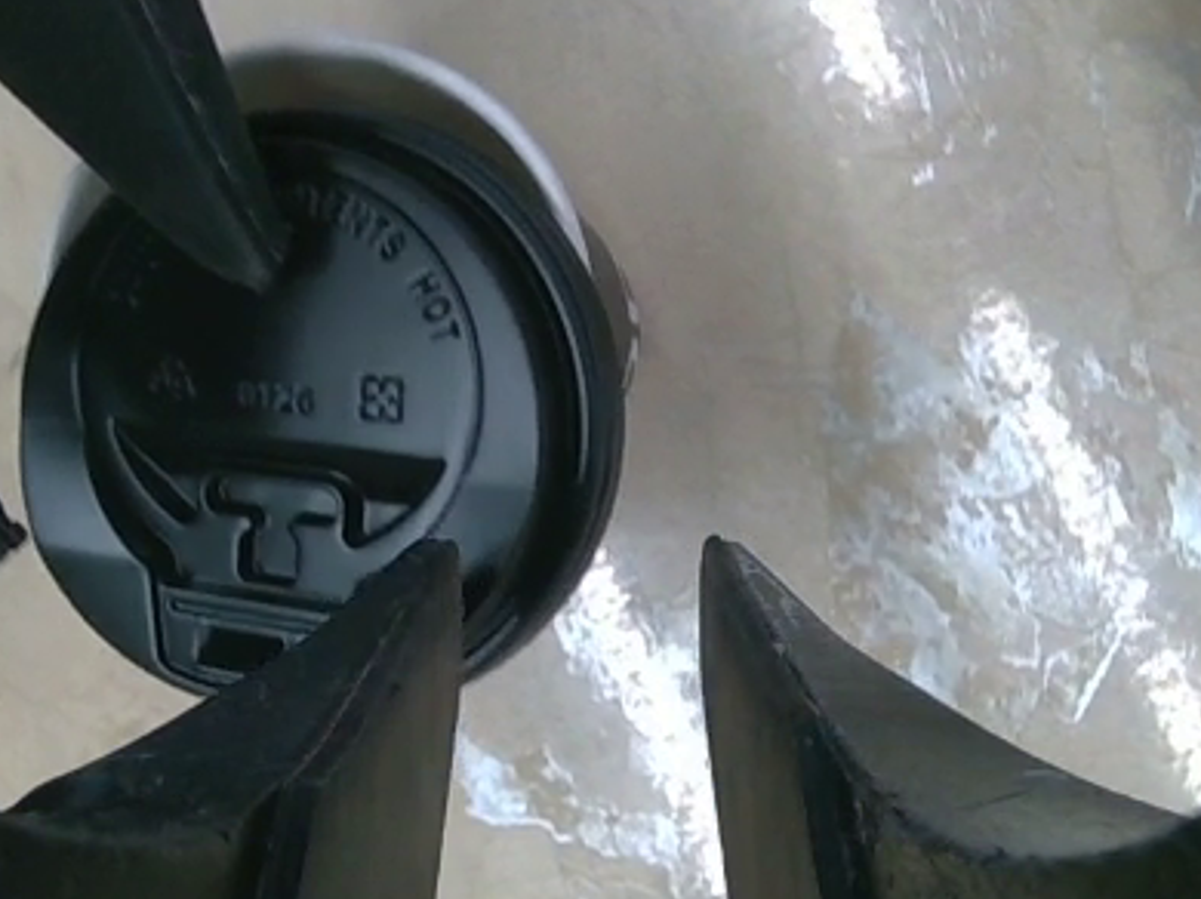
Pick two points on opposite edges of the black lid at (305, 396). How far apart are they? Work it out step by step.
Physical size ≈ 8.6 cm
Opposite edges: (26, 413), (619, 379)
Size in the image = sqrt((619 - 26)^2 + (413 - 379)^2) = 594 px
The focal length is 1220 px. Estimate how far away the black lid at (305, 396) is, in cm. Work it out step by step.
Depth = focal length * physical size / size in the image = 1220 * 8.6 / 594 = 17.7 cm
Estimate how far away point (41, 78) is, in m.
0.145
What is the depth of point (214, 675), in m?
0.167
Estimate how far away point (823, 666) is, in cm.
10.2
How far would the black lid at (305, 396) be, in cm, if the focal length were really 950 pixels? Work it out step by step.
Depth = focal length * physical size / size in the image = 950 * 8.6 / 594 = 13.8 cm
